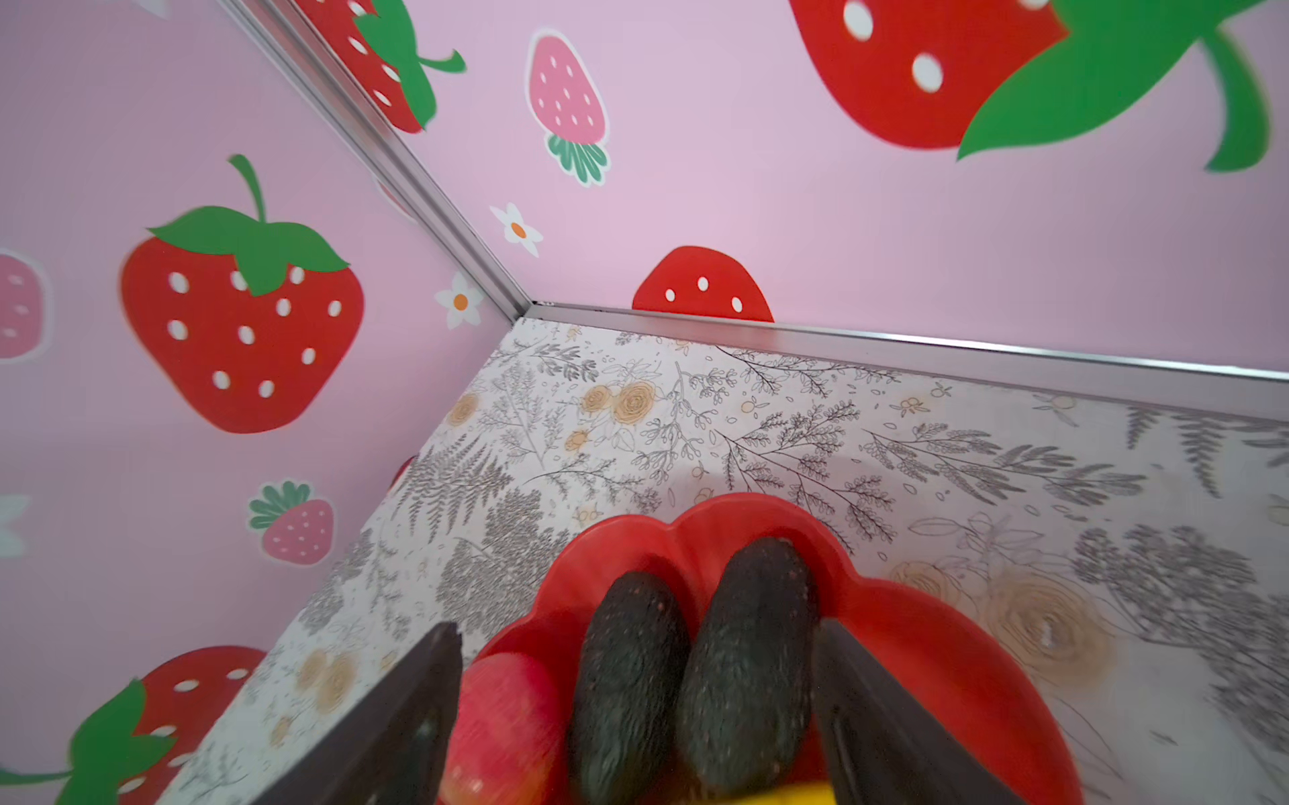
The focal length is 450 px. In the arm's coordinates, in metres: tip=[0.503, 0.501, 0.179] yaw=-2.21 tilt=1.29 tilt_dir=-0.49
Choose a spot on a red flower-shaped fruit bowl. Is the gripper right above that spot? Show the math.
Red flower-shaped fruit bowl: at (946, 661)
Spot straight below the gripper: (769, 743)
Error right in the picture ≈ 0.065 m
Error up in the picture ≈ 0.016 m
Picture right, in the arm's axes = (cos(yaw), sin(yaw)) = (cos(-2.21), sin(-2.21)) = (-0.597, -0.803)
Picture up, in the arm's axes = (-sin(yaw), cos(yaw)) = (0.803, -0.597)
Move = error right * picture right + error up * picture up = 0.065 * (-0.597, -0.803) + 0.016 * (0.803, -0.597) = (-0.026, -0.062) m
Goal = tip + move = (0.503, 0.501) + (-0.026, -0.062) = (0.477, 0.439) m
Distance to move = sqrt((-0.026)^2 + (-0.062)^2) = 0.067 m
Lined up (within 0.02 m)? 0.067 >= 0.02, so no
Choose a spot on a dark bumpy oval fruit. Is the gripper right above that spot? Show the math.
Dark bumpy oval fruit: at (638, 635)
Spot straight below the gripper: (769, 743)
Error right in the picture ≈ -0.050 m
Error up in the picture ≈ 0.041 m
Picture right, in the arm's axes = (cos(yaw), sin(yaw)) = (cos(-2.21), sin(-2.21)) = (-0.597, -0.803)
Picture up, in the arm's axes = (-sin(yaw), cos(yaw)) = (0.803, -0.597)
Move = error right * picture right + error up * picture up = -0.050 * (-0.597, -0.803) + 0.041 * (0.803, -0.597) = (0.063, 0.016) m
Goal = tip + move = (0.503, 0.501) + (0.063, 0.016) = (0.566, 0.517) m
Distance to move = sqrt(0.063^2 + 0.016^2) = 0.065 m
Lined up (within 0.02 m)? 0.065 >= 0.02, so no
